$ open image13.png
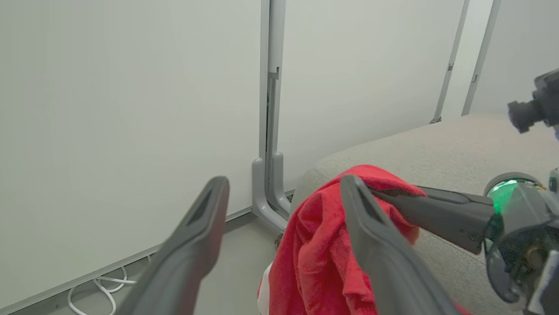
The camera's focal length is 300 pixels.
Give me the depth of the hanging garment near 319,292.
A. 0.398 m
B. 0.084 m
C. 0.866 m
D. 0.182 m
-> D. 0.182 m
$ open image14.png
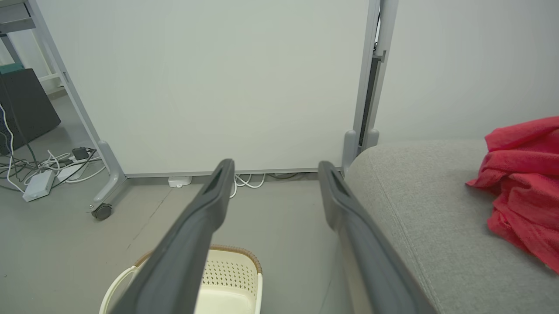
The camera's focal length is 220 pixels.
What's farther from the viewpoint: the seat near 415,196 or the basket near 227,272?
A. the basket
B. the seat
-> A. the basket
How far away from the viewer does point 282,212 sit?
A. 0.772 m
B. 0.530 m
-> A. 0.772 m
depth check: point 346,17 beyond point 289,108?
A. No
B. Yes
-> A. No
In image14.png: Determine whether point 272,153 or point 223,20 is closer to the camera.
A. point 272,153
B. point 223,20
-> B. point 223,20
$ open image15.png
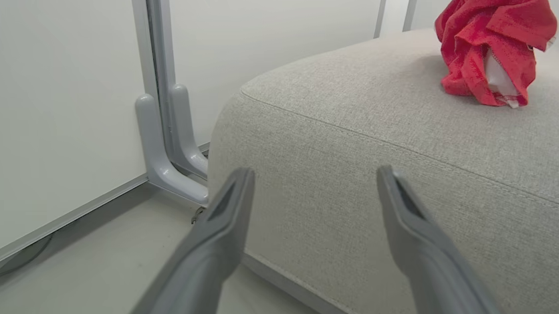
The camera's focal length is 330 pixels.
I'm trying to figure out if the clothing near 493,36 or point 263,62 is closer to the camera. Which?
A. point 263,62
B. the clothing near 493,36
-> B. the clothing near 493,36
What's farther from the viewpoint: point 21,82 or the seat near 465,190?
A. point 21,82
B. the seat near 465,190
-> A. point 21,82
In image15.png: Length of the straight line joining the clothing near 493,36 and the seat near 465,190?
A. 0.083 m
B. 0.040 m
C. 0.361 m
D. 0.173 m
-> D. 0.173 m
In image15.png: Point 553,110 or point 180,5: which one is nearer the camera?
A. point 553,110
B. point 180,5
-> A. point 553,110
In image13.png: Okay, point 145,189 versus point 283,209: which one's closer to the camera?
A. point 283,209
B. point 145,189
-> B. point 145,189
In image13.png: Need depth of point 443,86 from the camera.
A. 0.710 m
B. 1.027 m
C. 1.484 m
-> C. 1.484 m
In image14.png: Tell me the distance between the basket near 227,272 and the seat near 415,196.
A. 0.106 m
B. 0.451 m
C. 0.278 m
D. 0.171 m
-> B. 0.451 m
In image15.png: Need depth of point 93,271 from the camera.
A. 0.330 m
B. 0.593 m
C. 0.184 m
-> B. 0.593 m
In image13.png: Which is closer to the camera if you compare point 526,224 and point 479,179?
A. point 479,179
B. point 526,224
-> B. point 526,224
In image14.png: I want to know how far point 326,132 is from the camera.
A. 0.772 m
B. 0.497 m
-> A. 0.772 m
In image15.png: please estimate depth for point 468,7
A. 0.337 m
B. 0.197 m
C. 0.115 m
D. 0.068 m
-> A. 0.337 m
